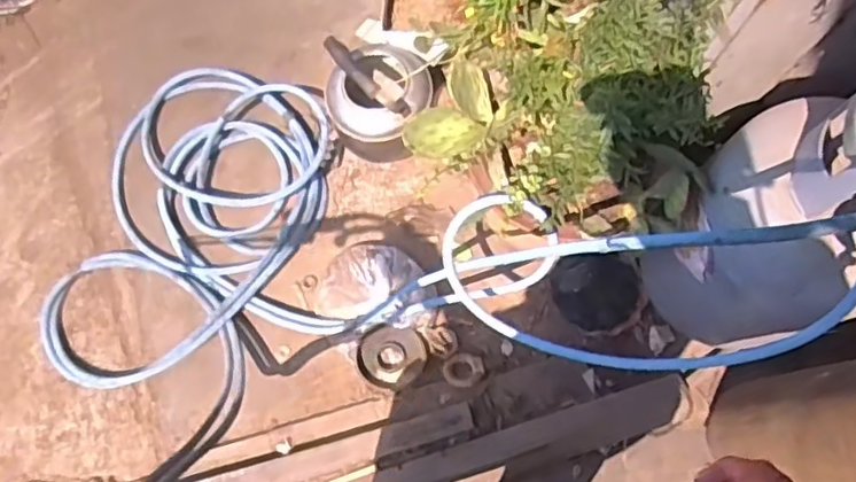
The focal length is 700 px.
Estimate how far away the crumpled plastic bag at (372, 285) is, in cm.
138.4
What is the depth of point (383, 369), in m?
1.321
